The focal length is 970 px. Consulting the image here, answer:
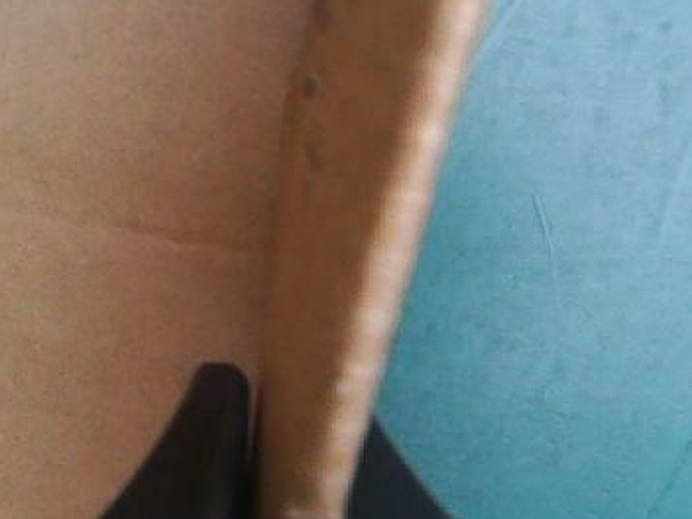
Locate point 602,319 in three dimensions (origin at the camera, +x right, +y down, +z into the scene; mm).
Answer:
(50, 11, 199)

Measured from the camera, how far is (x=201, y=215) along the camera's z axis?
0.624 ft

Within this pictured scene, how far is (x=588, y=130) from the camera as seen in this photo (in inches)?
7.47

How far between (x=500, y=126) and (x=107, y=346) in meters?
0.090

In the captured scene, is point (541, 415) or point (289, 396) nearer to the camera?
point (289, 396)

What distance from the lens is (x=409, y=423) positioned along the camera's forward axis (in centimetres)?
20.3

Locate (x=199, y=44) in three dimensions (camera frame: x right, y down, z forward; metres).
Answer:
(-0.028, -0.041, 0.182)

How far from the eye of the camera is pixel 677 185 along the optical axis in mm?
193

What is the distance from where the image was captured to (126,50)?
7.15 inches

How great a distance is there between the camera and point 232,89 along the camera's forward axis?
7.26 inches

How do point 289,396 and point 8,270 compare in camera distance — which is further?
point 8,270

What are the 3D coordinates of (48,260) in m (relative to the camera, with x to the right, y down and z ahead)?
(-0.060, 0.000, 0.193)

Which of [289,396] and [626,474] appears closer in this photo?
[289,396]

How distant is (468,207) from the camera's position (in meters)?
0.193

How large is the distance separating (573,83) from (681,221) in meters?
0.034

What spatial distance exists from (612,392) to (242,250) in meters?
0.079

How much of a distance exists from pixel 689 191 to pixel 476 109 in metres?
0.043

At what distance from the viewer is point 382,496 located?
91 millimetres

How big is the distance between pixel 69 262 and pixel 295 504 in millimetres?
116

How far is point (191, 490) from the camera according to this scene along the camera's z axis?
89 mm

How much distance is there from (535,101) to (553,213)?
2.2 cm
